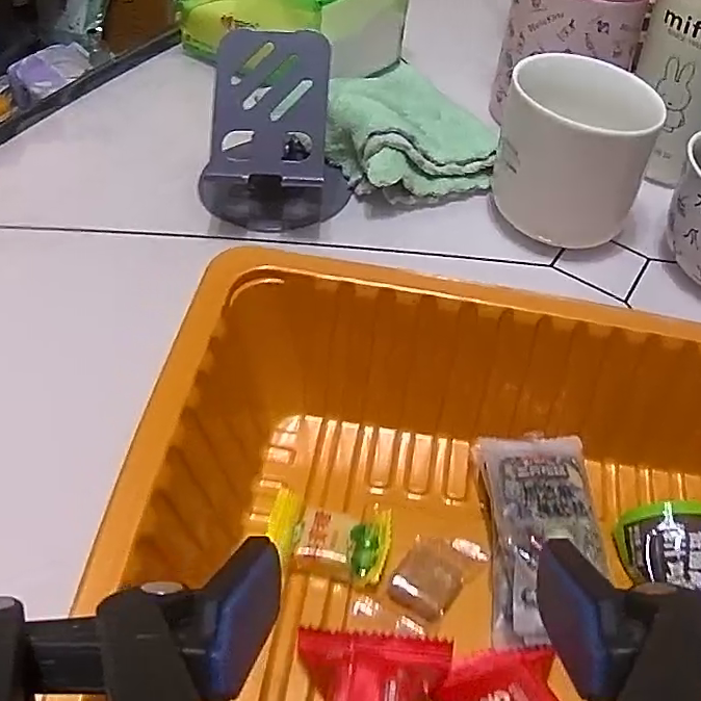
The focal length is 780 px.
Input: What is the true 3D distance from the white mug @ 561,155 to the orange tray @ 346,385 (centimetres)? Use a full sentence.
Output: From the white mug @ 561,155 to the orange tray @ 346,385 it is 16 cm.
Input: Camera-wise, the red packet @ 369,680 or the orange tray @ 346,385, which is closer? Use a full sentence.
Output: Between the red packet @ 369,680 and the orange tray @ 346,385, the lens is nearest to the red packet.
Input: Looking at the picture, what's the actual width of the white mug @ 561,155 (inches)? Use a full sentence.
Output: The white mug @ 561,155 has a width of 3 in.
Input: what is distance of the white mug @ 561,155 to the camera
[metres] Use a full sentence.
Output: From where the picture was taken, the white mug @ 561,155 is about 0.37 m away.
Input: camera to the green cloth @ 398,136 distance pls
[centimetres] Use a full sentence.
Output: In this image, the depth of the green cloth @ 398,136 is roughly 41 cm.
